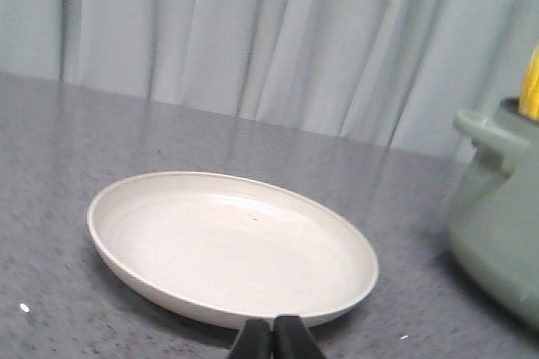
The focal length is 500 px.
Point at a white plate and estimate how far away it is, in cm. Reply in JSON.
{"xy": [231, 245], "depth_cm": 36.7}
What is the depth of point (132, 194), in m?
0.37
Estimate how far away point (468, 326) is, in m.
0.35
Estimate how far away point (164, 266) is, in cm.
32.2
